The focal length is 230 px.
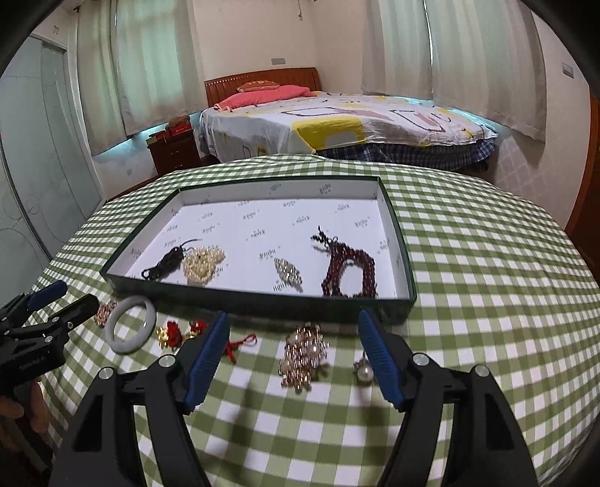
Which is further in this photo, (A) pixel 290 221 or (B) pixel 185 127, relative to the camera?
(B) pixel 185 127

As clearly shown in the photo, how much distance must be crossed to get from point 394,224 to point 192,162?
222.3 centimetres

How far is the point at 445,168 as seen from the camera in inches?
33.33

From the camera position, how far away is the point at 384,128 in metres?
0.603

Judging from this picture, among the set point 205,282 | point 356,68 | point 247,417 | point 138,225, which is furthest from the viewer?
point 356,68

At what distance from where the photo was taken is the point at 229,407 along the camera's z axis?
0.132 metres

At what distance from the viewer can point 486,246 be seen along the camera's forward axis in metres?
0.215

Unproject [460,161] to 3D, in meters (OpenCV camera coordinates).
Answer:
(0.856, -0.486, 0.862)

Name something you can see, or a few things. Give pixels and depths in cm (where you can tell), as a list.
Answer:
- pearl bracelet (202, 262)
- shallow white-lined tray (258, 299): 16.7 cm
- red knotted cord (234, 346)
- bangle (129, 326)
- dark red bead bracelet (348, 269)
- rhinestone brooch (289, 271): 21.0 cm

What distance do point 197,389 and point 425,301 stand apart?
7.41 inches

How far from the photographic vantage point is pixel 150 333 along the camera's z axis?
180 millimetres

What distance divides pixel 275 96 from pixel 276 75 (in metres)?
0.673

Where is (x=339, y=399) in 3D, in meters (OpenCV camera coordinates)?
(0.032, 0.095, 0.130)

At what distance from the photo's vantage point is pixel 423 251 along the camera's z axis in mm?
224

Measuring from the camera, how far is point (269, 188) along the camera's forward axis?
0.332 metres

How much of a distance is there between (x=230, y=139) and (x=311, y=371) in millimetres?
1194

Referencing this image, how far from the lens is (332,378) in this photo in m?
0.143
